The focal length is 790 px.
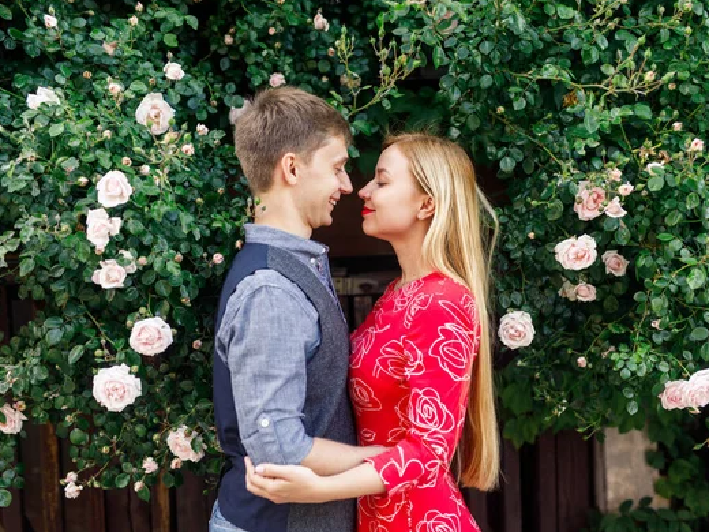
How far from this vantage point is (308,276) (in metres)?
1.89

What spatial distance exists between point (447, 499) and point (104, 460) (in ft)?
3.33

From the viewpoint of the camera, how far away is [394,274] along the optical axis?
3159 millimetres

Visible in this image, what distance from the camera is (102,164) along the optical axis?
1.95 metres

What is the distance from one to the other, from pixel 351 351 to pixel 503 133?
0.84 meters

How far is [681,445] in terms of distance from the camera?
3.54 m

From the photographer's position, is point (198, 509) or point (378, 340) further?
point (198, 509)

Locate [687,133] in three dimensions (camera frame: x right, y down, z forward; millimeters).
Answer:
(967, -385, 2275)

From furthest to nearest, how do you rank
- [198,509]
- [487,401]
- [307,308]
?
1. [198,509]
2. [487,401]
3. [307,308]

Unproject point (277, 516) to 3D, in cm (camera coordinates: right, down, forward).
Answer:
(-19, 61, 191)

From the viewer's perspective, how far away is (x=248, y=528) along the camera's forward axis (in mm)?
1930

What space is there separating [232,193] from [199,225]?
0.38 metres

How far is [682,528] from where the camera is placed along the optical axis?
11.2 feet

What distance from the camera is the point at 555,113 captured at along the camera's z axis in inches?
93.0

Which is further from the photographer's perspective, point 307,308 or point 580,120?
point 580,120

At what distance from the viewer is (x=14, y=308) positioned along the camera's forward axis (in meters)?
3.03

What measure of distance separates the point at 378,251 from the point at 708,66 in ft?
5.50

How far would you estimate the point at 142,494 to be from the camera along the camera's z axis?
2.23 metres

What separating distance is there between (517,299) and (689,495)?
1.72 metres

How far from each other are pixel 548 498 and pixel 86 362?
6.99ft

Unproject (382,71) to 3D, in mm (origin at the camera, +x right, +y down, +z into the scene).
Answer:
(81, -561, 2275)

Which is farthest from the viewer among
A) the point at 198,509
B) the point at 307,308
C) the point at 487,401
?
the point at 198,509
